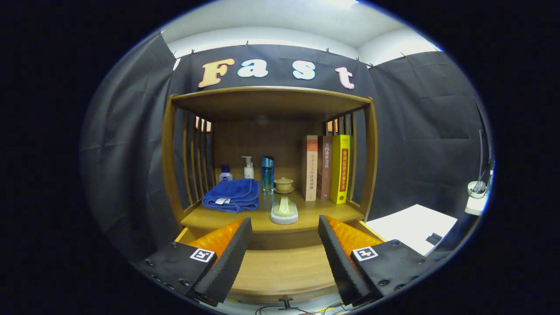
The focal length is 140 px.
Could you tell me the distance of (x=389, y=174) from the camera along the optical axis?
108.3cm

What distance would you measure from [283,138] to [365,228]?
0.588m

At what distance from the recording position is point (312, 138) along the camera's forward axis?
21.59 inches

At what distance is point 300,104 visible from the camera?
44.5 cm

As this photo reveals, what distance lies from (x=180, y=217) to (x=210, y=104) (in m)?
0.426

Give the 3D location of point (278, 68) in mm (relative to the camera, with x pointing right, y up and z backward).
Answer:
(-55, 951, -987)

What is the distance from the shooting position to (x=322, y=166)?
1.864 feet

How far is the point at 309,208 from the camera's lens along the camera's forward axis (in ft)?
1.619

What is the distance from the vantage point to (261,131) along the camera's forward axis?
27.54 inches

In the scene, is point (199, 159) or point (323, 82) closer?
point (199, 159)

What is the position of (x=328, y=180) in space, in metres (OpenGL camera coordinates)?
(0.184, -0.080, -0.575)

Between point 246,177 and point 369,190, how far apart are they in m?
0.535

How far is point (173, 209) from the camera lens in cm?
30.6

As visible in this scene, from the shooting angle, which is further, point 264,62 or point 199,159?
point 264,62

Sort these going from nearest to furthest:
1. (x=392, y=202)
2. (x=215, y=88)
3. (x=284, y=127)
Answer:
(x=284, y=127)
(x=215, y=88)
(x=392, y=202)

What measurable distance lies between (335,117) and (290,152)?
0.299 m

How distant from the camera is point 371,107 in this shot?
0.357 meters

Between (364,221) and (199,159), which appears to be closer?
(364,221)

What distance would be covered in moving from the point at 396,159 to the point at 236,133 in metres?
1.338

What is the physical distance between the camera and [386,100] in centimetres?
101.9

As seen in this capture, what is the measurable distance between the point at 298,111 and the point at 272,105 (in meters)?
0.123

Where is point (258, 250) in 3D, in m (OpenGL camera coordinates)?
(-0.089, -0.346, -0.399)

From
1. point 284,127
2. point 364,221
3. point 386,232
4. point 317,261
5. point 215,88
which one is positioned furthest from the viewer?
point 215,88
